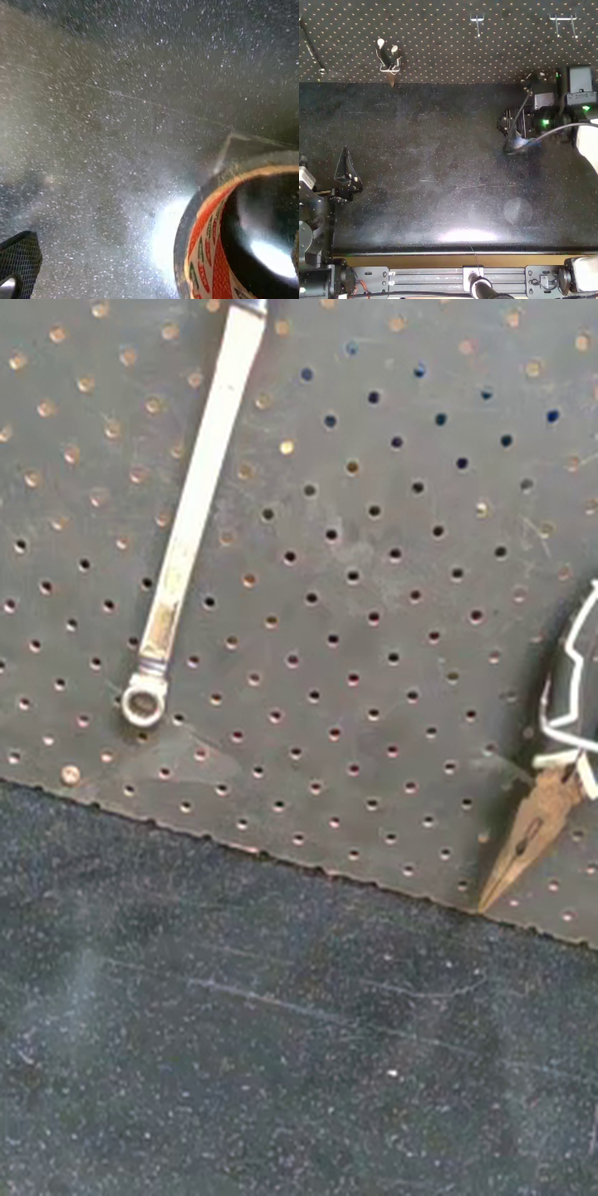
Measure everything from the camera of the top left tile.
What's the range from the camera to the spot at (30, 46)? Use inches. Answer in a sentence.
From the lens, the spot at (30, 46) is about 9 in away.
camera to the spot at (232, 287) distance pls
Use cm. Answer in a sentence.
The range from the camera to the spot at (232, 287) is 13 cm.
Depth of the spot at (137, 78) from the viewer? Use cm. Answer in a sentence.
Measured from the camera, the spot at (137, 78) is 18 cm away.
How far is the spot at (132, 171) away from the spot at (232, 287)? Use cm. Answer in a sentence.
The vector from the spot at (132, 171) to the spot at (232, 287) has a length of 9 cm.
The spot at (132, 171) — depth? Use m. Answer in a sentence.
From the lens, the spot at (132, 171) is about 0.18 m away.
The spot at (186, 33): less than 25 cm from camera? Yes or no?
Yes
